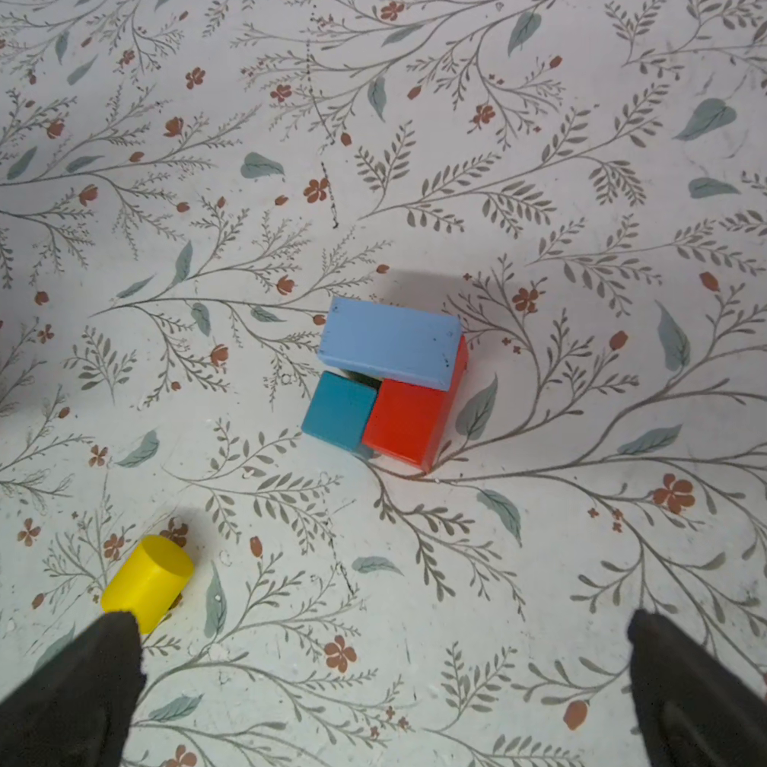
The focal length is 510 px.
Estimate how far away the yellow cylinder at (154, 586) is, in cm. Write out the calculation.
Physical span ≈ 2.8 cm
Edge pixels: (123, 565), (174, 600)
Apparent span = √((174 − 123)² + (600 − 565)²) = 62 px
Depth = focal length × physical span ÷ apparent span = 510 × 2.8 ÷ 62 = 23.0 cm
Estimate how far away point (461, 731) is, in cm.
21.5
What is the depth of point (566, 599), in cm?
22.0
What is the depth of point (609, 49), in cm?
29.6
